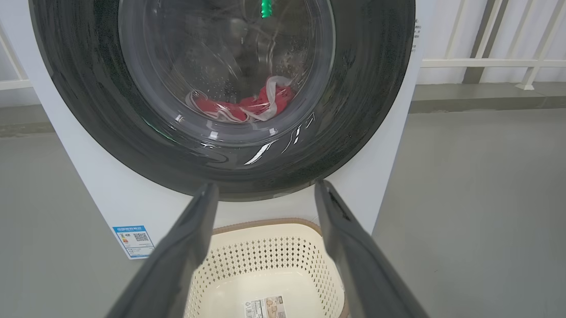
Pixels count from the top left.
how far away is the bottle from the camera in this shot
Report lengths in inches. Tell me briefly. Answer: I can't tell, because I don't see any bottle.
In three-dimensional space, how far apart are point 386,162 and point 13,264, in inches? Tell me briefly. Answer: Around 34.5 inches.
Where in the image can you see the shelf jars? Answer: I don't see the shelf jars anywhere in the frame.
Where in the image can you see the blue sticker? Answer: 133,241
